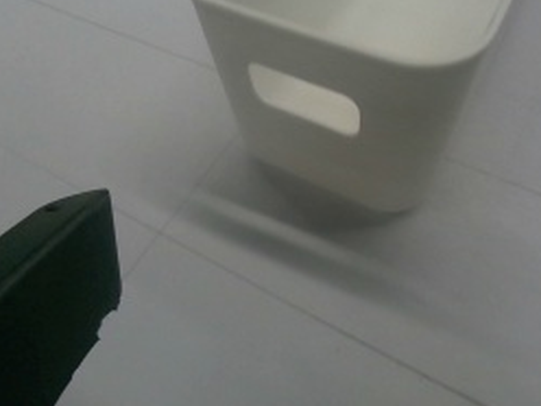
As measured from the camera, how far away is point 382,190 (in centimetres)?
18.2

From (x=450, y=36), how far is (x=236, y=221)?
0.510 feet

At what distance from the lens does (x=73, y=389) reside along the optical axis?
7.28 inches

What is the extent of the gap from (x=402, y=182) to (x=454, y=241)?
0.04 meters

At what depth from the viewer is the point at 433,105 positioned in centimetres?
13.0

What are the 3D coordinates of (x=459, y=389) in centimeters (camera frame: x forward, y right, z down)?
(16.7, 6.7, 6.6)

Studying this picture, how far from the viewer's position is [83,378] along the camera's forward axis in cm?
18.7

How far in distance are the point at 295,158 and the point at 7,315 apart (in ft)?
0.47

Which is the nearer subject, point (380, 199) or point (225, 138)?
point (380, 199)

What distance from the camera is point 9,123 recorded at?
0.26 m

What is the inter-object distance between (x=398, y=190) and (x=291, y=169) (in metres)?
0.05

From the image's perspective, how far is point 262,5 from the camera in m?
0.20

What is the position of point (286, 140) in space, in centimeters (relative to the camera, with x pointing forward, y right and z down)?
(18.6, 0.7, -2.5)

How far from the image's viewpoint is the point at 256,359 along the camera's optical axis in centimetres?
18.1

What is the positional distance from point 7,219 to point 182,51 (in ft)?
0.41

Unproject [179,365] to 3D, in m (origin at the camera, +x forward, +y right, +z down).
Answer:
(0.184, -0.034, 0.061)

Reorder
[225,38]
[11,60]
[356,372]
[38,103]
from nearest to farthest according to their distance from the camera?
1. [225,38]
2. [356,372]
3. [38,103]
4. [11,60]

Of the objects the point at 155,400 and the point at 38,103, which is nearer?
the point at 155,400

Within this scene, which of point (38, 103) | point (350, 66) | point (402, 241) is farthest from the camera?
point (38, 103)

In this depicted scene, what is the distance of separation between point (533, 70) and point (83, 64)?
0.807ft

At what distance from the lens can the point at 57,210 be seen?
84 mm

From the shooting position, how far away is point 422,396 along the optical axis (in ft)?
0.55
